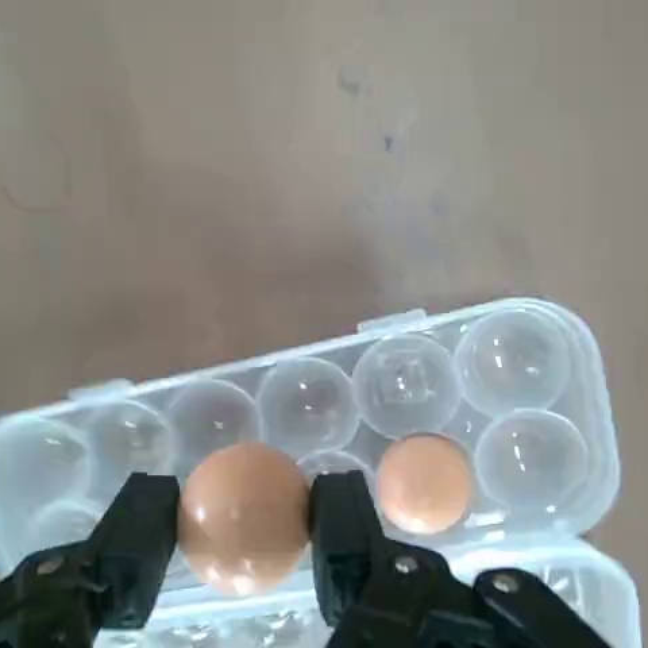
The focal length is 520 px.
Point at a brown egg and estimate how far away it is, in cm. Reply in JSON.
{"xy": [242, 512], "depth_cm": 12.5}
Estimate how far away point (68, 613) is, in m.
0.09
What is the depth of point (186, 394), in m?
0.26
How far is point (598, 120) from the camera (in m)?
0.24
